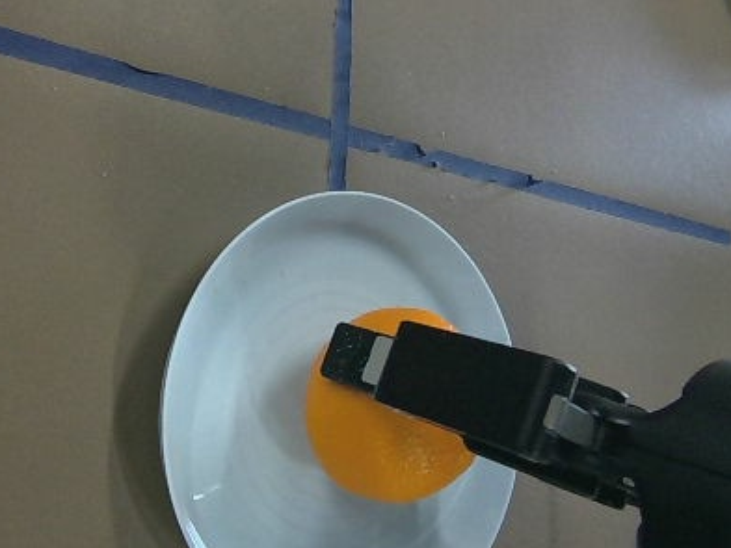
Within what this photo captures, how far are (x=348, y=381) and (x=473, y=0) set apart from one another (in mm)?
235

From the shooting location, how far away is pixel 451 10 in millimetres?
451

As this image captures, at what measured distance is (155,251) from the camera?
0.333 metres

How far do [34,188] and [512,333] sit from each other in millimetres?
255

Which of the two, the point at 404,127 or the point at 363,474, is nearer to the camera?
the point at 363,474

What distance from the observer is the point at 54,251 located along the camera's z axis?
30.7 centimetres

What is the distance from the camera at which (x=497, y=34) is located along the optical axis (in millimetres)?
472

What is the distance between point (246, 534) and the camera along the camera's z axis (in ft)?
1.130

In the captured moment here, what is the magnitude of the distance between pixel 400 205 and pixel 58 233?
152 mm

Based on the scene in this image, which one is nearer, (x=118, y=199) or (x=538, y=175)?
(x=118, y=199)

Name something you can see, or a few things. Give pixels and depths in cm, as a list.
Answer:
- orange [380, 443]: 34.1 cm
- plate [242, 454]: 34.6 cm

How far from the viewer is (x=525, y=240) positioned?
47.0cm

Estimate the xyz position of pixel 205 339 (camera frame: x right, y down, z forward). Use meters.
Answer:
(-0.063, 0.026, 0.337)

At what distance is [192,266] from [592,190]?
0.264m

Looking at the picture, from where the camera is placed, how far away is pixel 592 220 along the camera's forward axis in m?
0.508

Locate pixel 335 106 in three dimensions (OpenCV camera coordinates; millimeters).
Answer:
(-14, -77, 397)

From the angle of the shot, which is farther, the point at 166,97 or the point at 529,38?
the point at 529,38

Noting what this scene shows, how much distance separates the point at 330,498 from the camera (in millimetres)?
372
